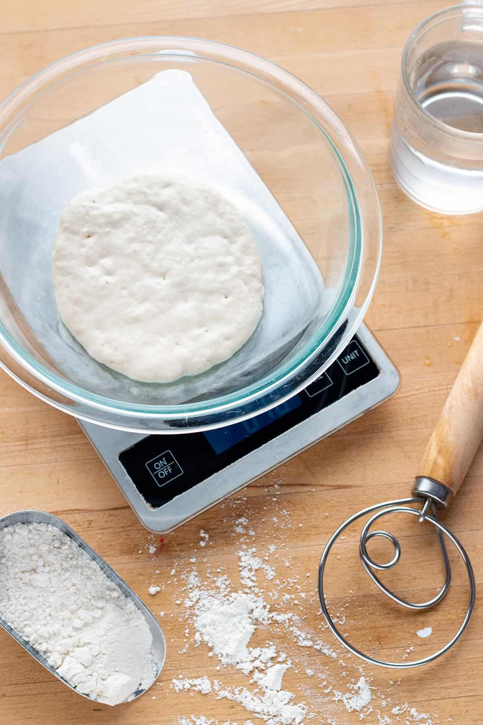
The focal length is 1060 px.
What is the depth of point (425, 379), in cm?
59.0
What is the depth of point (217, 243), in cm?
58.3
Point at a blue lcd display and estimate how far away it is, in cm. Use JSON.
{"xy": [248, 426], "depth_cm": 57.4}
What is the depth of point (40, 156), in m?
0.581
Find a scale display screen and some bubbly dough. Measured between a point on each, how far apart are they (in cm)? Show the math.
Scale display screen: pixel (236, 439), depth: about 57.3 cm
Bubbly dough: pixel (156, 275), depth: about 57.7 cm
Offset in the image plane: about 9.9 cm
Depth offset = 57.7 - 57.3 = 0.4 cm
Total distance = sqrt(offset in the image plane^2 + depth offset^2) = sqrt(9.9^2 + 0.4^2) = 9.9 cm
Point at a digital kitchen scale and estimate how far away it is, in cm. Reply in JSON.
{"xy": [242, 444], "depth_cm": 57.3}
